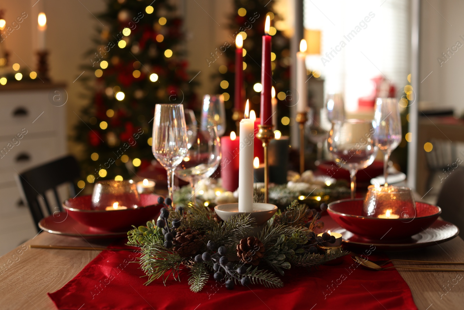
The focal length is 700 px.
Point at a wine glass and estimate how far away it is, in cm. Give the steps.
Location: (169, 139)
Edge pixels: (169, 103), (171, 199)
Size in the image = sqrt((171 - 169)^2 + (199 - 103)^2) = 96 px
Physical size: about 18.8 cm
Depth = focal length * physical size / size in the image = 700 * 18.8 / 96 = 137.1 cm
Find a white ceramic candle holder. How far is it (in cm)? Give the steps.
Location: (256, 214)
Edge pixels: (214, 210), (273, 214)
Size in the image = sqrt((273 - 214)^2 + (214 - 210)^2) = 59 px
Physical size: about 10.2 cm
Depth = focal length * physical size / size in the image = 700 * 10.2 / 59 = 121.0 cm
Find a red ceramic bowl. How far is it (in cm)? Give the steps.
Location: (381, 226)
Edge pixels: (331, 216), (432, 223)
Size in the image = sqrt((432 - 331)^2 + (223 - 216)^2) = 101 px
Physical size: about 18.9 cm
Depth = focal length * physical size / size in the image = 700 * 18.9 / 101 = 131.0 cm
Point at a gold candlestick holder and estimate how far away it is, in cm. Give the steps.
Location: (265, 139)
Edge pixels: (265, 125), (266, 203)
Size in the image = sqrt((266 - 265)^2 + (203 - 125)^2) = 78 px
Physical size: about 15.1 cm
Depth = focal length * physical size / size in the image = 700 * 15.1 / 78 = 135.5 cm
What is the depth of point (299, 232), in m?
1.19
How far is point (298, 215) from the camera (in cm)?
125.8
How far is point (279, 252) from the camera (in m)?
1.17
